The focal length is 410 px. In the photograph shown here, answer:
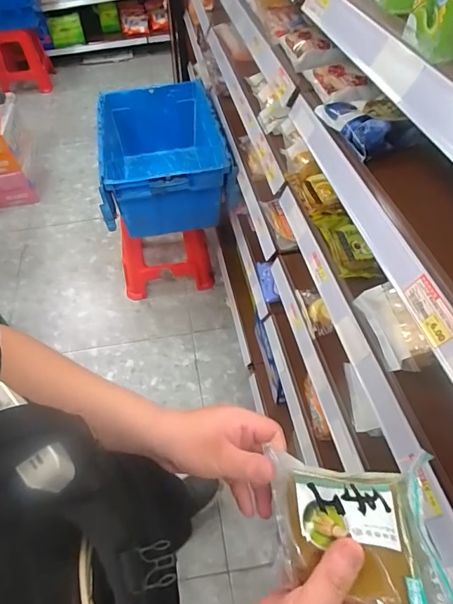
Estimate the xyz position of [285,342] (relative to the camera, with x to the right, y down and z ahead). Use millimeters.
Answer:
(164, 108, 1218)

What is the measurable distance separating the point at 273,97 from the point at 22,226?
6.108 ft

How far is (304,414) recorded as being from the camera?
3.709ft

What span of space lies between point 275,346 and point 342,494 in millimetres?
887

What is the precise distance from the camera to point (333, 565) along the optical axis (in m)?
0.35

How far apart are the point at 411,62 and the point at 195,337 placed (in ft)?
4.93

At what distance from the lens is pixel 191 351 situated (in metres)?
1.75

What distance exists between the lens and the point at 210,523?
4.873ft

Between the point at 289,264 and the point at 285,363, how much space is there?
0.33m

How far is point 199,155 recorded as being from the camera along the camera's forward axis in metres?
1.78

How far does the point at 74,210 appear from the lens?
2393 millimetres

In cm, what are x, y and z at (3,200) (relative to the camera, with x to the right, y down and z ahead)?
(-134.6, -61.0, 230.2)

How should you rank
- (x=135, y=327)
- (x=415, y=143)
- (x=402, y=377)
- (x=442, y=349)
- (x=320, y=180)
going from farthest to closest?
(x=135, y=327), (x=320, y=180), (x=402, y=377), (x=415, y=143), (x=442, y=349)

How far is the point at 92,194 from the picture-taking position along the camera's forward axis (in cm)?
245.5

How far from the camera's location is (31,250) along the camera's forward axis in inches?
85.60

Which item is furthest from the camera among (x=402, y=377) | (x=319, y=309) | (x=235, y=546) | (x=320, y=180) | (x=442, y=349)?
(x=235, y=546)

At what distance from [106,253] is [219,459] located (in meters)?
1.88

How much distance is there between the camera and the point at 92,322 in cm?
186.9

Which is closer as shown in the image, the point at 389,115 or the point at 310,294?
the point at 389,115

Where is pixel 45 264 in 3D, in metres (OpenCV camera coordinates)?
(-0.977, -0.209, 2.121)

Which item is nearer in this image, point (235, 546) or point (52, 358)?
point (52, 358)

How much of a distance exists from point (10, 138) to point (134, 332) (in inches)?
58.12

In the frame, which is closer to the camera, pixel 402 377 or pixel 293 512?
pixel 293 512
